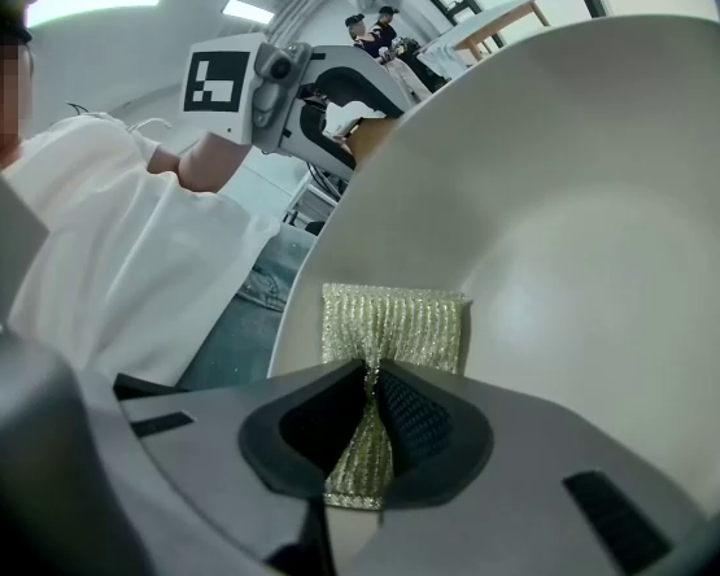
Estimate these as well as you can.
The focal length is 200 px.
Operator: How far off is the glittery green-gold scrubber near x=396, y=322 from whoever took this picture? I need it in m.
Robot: 0.128
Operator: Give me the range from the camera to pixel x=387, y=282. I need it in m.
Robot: 0.153
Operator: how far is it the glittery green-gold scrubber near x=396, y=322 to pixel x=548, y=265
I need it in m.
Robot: 0.106
